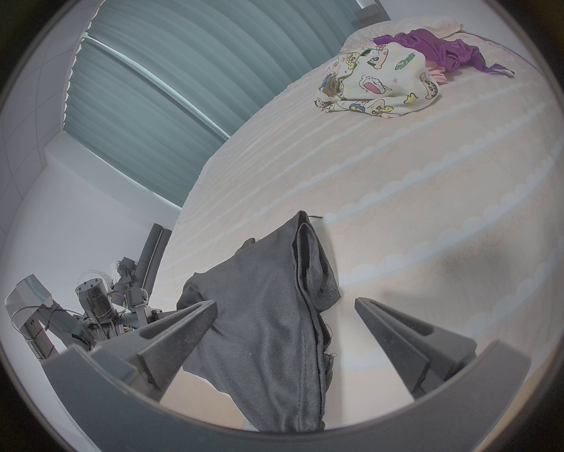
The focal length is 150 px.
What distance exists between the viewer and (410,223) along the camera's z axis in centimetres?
12.0

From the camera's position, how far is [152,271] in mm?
1615

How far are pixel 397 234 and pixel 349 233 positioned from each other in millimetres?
51

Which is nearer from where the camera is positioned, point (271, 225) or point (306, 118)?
point (271, 225)

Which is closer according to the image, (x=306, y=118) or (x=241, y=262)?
(x=241, y=262)

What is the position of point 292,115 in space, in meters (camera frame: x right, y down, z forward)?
(0.037, -0.380, 0.450)

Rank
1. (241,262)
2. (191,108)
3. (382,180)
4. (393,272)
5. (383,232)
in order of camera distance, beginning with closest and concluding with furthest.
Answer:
(393,272), (383,232), (382,180), (241,262), (191,108)

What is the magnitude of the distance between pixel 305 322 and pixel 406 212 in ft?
0.486

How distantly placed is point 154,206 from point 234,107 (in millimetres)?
1869

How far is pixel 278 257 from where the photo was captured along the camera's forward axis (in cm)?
19.5

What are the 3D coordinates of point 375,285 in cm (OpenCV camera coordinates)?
(8.6, 5.4, 12.0)

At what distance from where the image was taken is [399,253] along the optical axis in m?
0.117

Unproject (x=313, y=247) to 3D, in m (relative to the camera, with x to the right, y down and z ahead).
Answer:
(0.036, 0.024, 0.168)

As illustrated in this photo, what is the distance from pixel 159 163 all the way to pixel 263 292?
7.553ft

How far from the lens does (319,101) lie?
0.305 meters

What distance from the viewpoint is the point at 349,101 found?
0.241 metres

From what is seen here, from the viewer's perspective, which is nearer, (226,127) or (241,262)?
(241,262)

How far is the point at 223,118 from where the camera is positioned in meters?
1.269

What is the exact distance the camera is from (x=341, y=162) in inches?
8.38

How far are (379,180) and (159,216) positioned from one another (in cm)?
268.6

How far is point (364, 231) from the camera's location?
15.0 cm

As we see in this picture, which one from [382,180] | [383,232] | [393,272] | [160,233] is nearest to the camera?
[393,272]

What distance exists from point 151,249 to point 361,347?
2503mm
